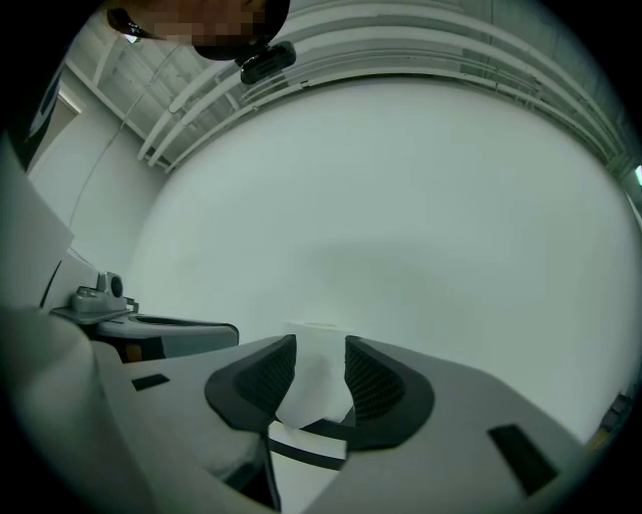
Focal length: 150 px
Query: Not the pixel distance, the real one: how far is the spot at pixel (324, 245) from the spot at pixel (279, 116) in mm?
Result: 926 millimeters.
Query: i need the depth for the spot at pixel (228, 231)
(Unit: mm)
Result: 368 millimeters.
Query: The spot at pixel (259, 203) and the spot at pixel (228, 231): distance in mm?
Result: 114 millimeters.
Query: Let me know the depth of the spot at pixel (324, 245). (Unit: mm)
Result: 264 millimeters.
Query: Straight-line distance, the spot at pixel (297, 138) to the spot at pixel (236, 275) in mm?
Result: 510 millimeters.
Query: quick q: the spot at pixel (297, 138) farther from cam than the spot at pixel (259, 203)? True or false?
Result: True.
